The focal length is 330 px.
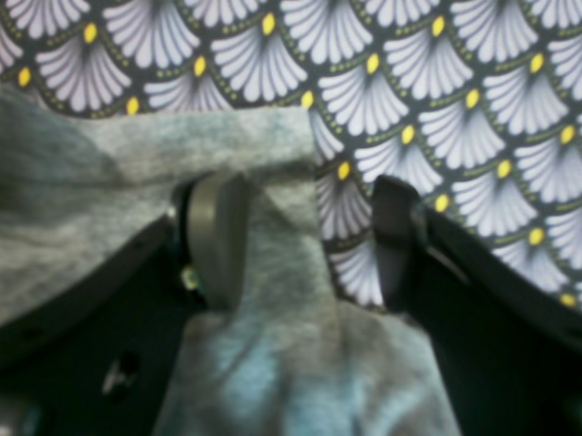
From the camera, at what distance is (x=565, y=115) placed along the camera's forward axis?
11.6cm

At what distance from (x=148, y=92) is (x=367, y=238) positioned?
0.304ft

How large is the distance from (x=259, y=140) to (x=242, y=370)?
0.281 ft

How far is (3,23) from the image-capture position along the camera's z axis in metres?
0.12

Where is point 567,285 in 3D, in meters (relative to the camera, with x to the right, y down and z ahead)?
(0.108, 0.026, 0.123)

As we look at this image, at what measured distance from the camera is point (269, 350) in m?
0.13

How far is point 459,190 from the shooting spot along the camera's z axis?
120 millimetres

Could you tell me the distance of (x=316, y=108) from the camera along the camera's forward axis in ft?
0.38

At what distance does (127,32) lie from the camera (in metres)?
0.12

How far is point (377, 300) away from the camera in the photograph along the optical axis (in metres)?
0.12

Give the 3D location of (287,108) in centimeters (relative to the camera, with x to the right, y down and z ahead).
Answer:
(-0.1, -3.8, 11.6)

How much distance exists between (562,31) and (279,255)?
0.427ft

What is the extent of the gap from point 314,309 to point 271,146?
0.06 m

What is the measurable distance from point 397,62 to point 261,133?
54 mm

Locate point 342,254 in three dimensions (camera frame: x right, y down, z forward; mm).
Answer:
(19, 14, 123)

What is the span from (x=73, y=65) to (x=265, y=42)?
2.60 inches

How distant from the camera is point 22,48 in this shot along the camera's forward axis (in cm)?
11.6

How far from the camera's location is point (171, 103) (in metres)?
0.12
